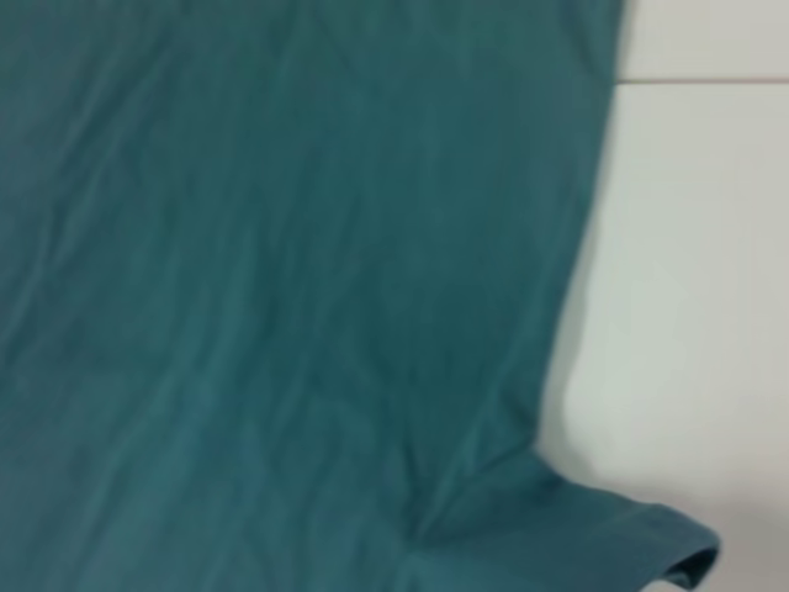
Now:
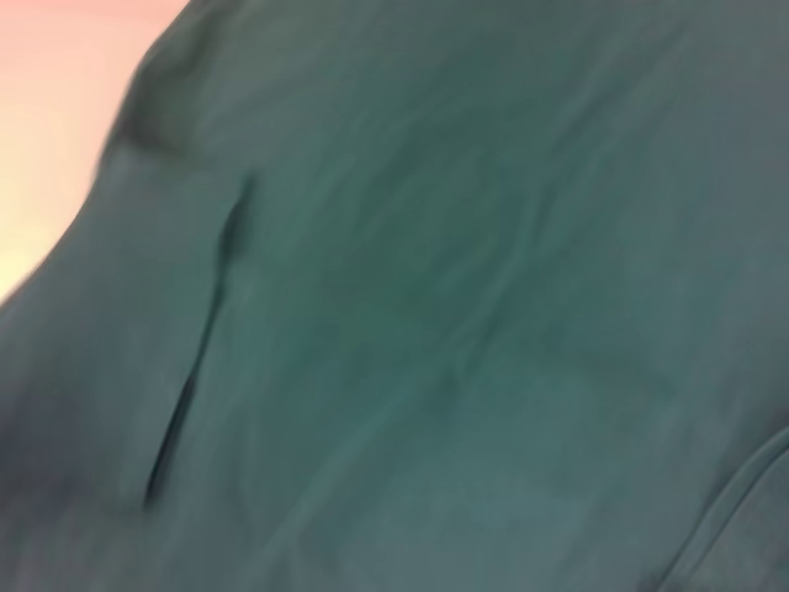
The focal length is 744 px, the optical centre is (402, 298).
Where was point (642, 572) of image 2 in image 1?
[156, 521]
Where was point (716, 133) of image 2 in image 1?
[194, 133]
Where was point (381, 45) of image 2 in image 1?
out of view
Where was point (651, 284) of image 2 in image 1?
[153, 273]
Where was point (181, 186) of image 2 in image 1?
out of view
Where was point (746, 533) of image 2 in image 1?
[233, 461]
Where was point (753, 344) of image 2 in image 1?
[232, 305]
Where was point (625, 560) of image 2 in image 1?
[143, 515]
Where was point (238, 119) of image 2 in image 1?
out of view
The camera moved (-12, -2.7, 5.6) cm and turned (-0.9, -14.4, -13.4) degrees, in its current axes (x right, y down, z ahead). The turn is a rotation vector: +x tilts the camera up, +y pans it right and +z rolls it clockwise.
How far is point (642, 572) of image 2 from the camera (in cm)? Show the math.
Match in image 1: (156, 521)
Lens distortion: small
Without the rotation = (156, 521) rotated by (0.9, 14.4, 13.4) degrees = (310, 458)
Parallax in x = 310 − 642 = -332 px
Pixels from centre = 310 − 402 = -92 px
Depth = (focal length × move right − pixels from centre × move ahead) ÷ parallax = (744 × (-12) − (-92) × 5.6) ÷ (-332) = (-8928 − (-515.2)) ÷ (-332) = -8412.8 ÷ (-332) = 25.3 cm
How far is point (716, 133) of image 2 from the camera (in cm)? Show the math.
Match in image 1: (194, 133)
Lens distortion: small
Without the rotation = (194, 133) rotated by (0.9, 14.4, 13.4) degrees = (428, 105)
Parallax in x = 428 − 716 = -288 px
Pixels from centre = 428 − 402 = 26 px
Depth = (focal length × move right − pixels from centre × move ahead) ÷ parallax = (744 × (-12) − 26 × 5.6) ÷ (-288) = (-8928 − 145.6) ÷ (-288) = -9073.6 ÷ (-288) = 31.5 cm
